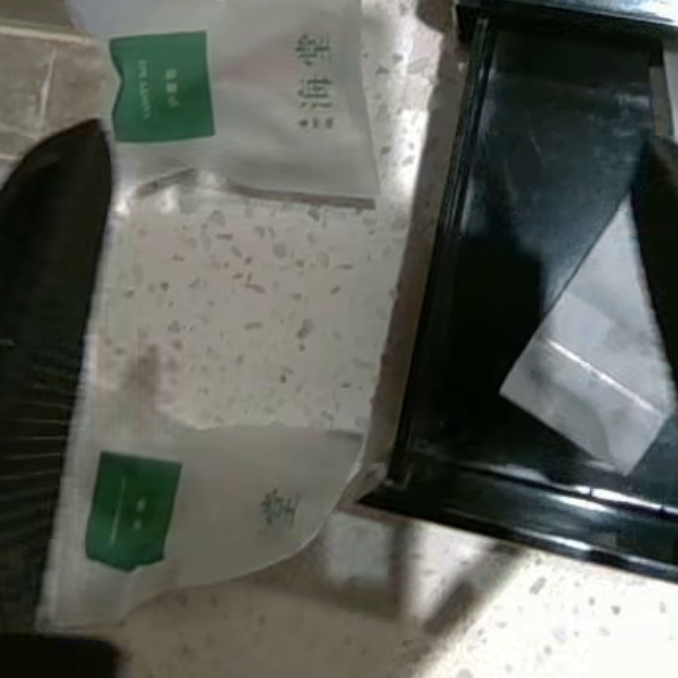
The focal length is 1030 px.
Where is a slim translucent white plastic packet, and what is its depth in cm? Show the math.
Position in the image: (242, 109)
Opposite edges: (113, 97), (362, 77)
Span in pixels = sqrt((362 - 113)^2 + (97 - 77)^2) = 250 px
Actual span: about 6.5 cm
Depth = focal length * actual span / span in pixels = 1030 * 6.5 / 250 = 26.8 cm
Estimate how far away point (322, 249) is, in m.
0.293
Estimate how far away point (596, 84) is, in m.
0.265
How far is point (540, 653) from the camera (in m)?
0.278
